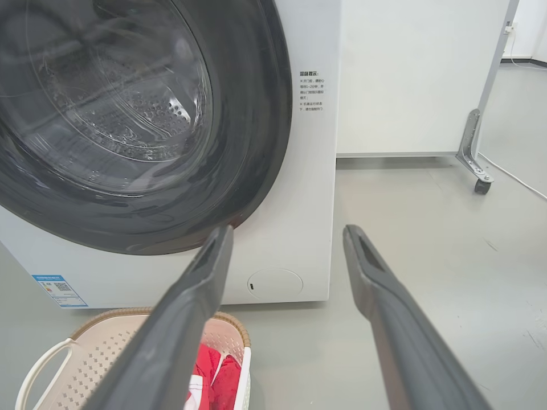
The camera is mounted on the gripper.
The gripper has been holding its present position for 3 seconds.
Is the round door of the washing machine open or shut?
The round door of the washing machine is shut.
the point at (x=115, y=68) or the point at (x=457, y=213) nearer to camera
The point at (x=115, y=68)
Looking at this photo, is the point at (x=74, y=128) farther from the camera than the point at (x=423, y=160)? Return a boolean.
False
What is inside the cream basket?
Red and white fabric
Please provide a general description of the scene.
The scene shows a white front-loading washing machine with a dark round rim, standing on a smooth grey floor. A cream basket and a white panel on a wheeled metal support are also visible. Two grey gripper fingers extend into the view from the bottom.
Tell me the distance between the camera and the basket at (x=98, y=347). (in millimeters)
458 millimetres
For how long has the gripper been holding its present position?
The gripper has been holding its present position for 3 seconds.
